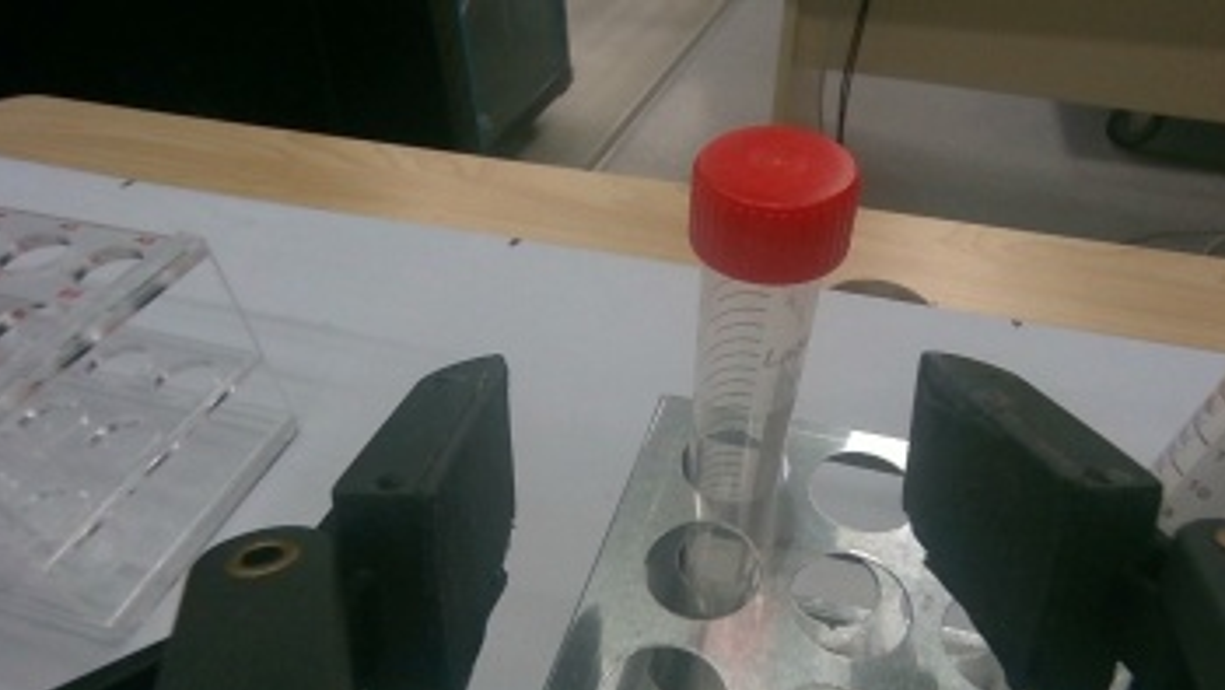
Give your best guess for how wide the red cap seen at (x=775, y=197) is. 0.8 inches
